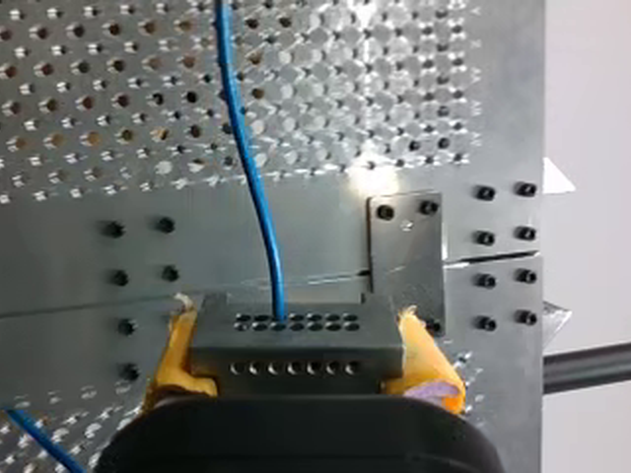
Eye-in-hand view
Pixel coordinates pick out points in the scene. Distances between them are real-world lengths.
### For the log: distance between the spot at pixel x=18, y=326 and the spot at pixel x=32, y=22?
Approx. 17.6 cm.

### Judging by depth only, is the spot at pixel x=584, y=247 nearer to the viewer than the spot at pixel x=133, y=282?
No.

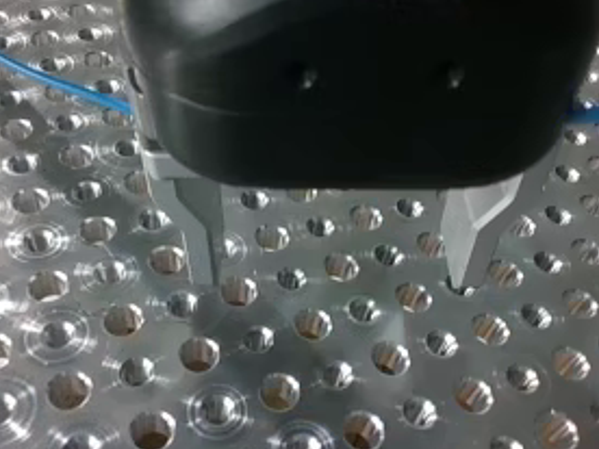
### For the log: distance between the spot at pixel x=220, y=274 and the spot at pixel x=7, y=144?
Approx. 7.4 cm.

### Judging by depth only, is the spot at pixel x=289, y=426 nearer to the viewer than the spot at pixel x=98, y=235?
Yes.

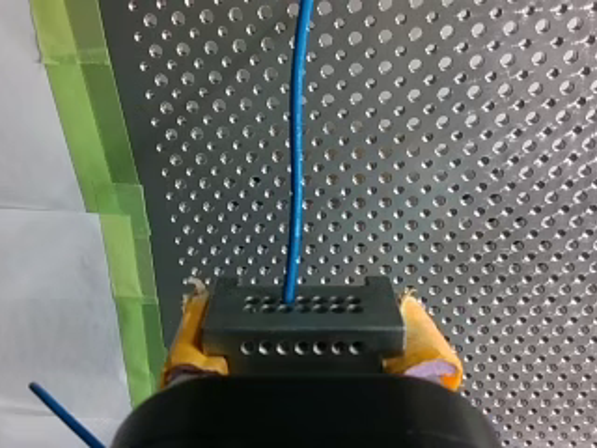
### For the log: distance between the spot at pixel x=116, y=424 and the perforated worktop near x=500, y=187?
Approx. 43.9 cm.

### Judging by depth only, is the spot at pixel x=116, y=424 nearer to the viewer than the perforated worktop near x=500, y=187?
No.

